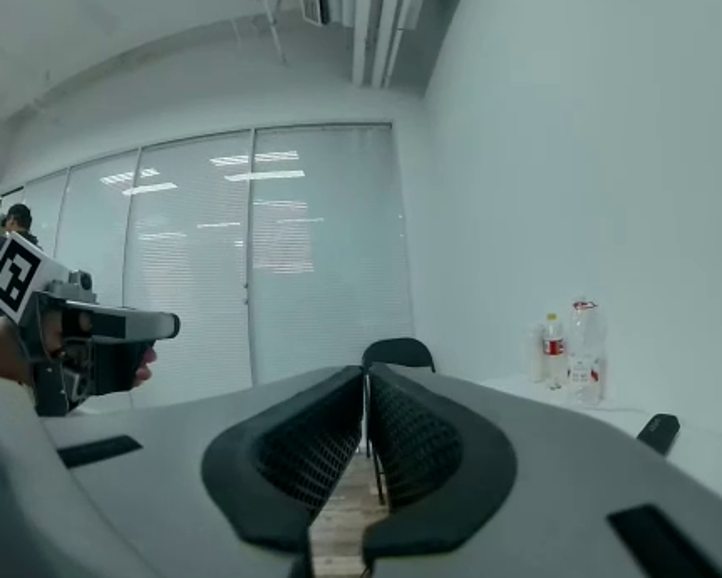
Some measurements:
Operator: The surface at <491, 205> is how far from the camera?
Robot: approximately 104.0 centimetres
Operator: The surface at <438, 144> is how far from the camera?
Robot: approximately 157.2 centimetres
Operator: The surface at <243, 359> is how far from the camera?
Robot: approximately 168.8 centimetres
Operator: The surface at <468, 345> is how far from the camera?
Robot: approximately 141.5 centimetres
